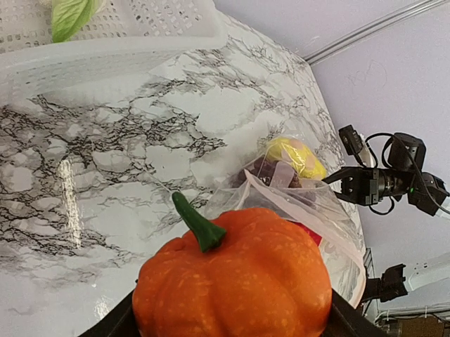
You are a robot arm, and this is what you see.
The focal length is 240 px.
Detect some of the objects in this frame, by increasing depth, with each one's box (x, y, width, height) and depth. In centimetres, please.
1. green leaf vegetable: [52, 0, 45, 43], 15.2 cm
2. yellow snack package: [266, 137, 61, 43], 35.6 cm

